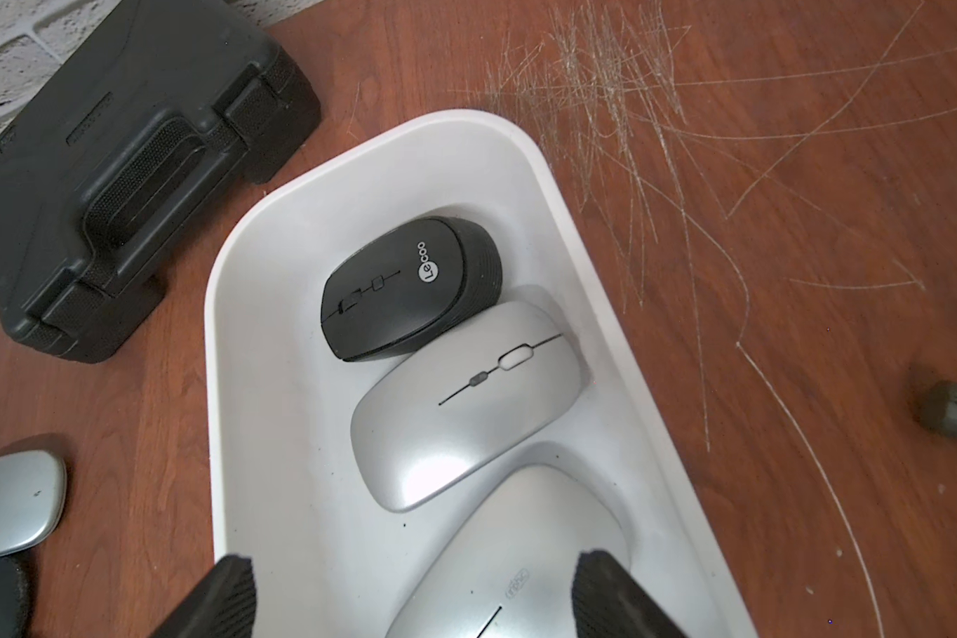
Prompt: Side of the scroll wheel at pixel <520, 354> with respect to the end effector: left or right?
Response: right

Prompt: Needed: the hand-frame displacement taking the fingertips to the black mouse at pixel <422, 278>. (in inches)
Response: right: 0.1 / up: 0.0 / forward: 5.8

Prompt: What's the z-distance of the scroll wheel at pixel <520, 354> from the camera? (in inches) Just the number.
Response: 8.1

